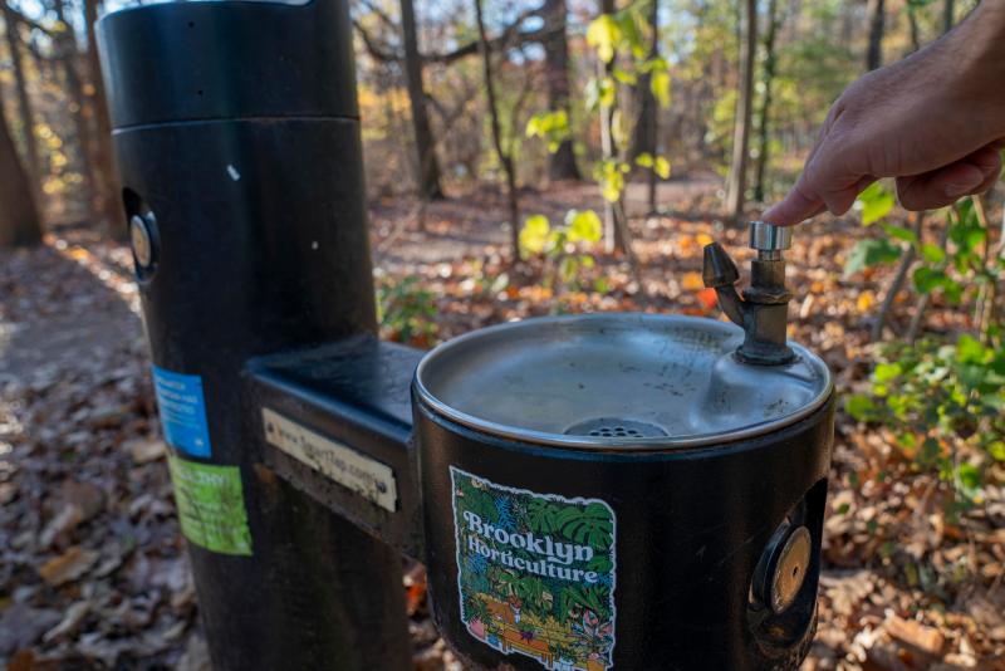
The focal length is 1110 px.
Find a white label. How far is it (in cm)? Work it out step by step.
Pixel: (333, 459)
Endpoints: (261, 419), (397, 496)
Apparent span = sqrt((397 - 261)**2 + (496 - 419)**2) = 156 px
True span ~ 12.4 cm
Depth = focal length * true span / apparent span = 1110 * 12.4 / 156 = 88.2 cm
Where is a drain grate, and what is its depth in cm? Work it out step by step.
Pixel: (614, 429)
Endpoints: (567, 429), (666, 432)
Apparent span = sqrt((666 - 567)**2 + (432 - 429)**2) = 99 px
True span ~ 6.9 cm
Depth = focal length * true span / apparent span = 1110 * 6.9 / 99 = 77.4 cm
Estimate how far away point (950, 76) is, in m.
0.617
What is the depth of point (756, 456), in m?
0.661
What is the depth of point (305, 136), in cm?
94.7
